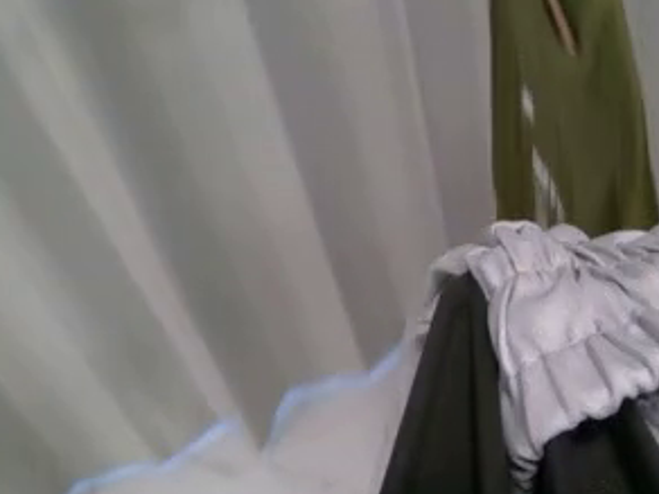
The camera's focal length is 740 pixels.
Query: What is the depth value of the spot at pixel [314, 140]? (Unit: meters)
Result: 1.163
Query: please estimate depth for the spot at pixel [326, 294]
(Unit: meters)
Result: 1.327
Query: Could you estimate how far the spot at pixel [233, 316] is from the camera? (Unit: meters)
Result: 1.291
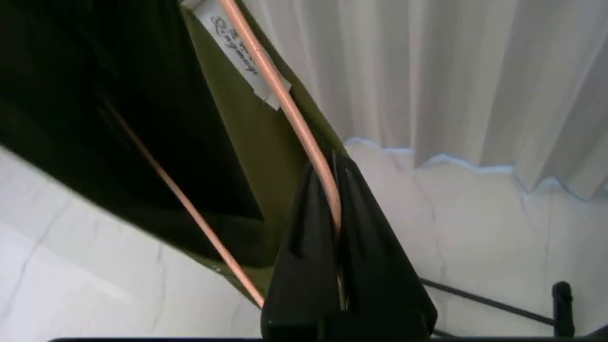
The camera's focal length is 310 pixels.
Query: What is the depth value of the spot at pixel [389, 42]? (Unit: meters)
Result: 1.089
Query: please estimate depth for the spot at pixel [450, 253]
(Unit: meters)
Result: 1.085
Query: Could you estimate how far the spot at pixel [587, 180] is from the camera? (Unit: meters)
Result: 1.047
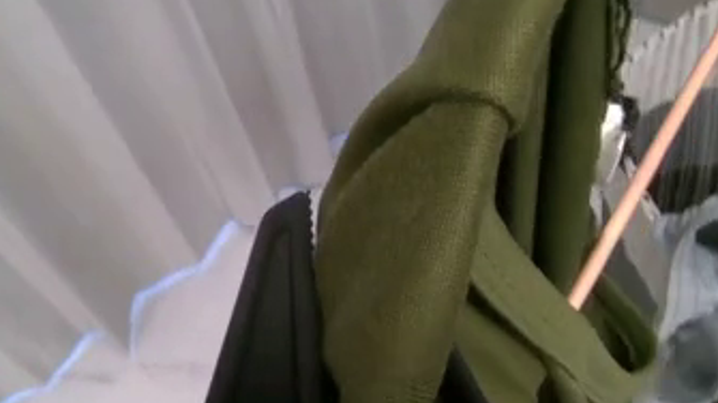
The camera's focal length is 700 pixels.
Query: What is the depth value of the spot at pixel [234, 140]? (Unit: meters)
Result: 1.355
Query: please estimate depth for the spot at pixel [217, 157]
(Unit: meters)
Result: 1.401
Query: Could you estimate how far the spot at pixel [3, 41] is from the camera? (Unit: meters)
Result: 0.997
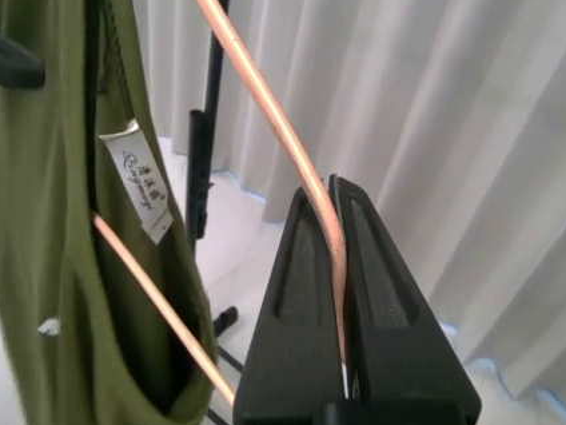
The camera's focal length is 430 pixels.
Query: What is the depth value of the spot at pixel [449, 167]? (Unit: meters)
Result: 1.201
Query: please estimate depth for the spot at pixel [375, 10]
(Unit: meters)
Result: 1.134
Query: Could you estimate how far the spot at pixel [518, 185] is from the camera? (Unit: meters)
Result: 1.078
